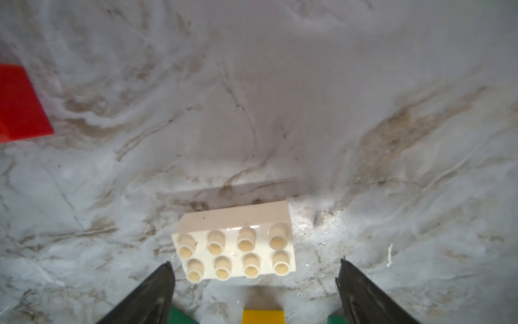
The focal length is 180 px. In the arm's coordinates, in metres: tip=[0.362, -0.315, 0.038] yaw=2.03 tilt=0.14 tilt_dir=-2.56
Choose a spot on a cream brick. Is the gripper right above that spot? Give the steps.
Cream brick: pixel (234, 244)
Where the gripper would land: (256, 267)
Gap right in the picture ~ -0.012 m
Gap up in the picture ~ 0.012 m
Picture right, in the arm's axes = (cos(yaw), sin(yaw)) = (cos(2.03), sin(2.03)) = (-0.443, 0.896)
Picture up, in the arm's axes = (-sin(yaw), cos(yaw)) = (-0.896, -0.443)
Move = gap right * picture right + gap up * picture up = -0.012 * (-0.443, 0.896) + 0.012 * (-0.896, -0.443) = (-0.005, -0.016) m
New position = tip + move = (0.362, -0.315) + (-0.005, -0.016) = (0.357, -0.331) m
Distance to move = sqrt((-0.005)**2 + (-0.016)**2) = 0.017 m
Lined up (within 0.02 m)? 0.017 < 0.02, so yes
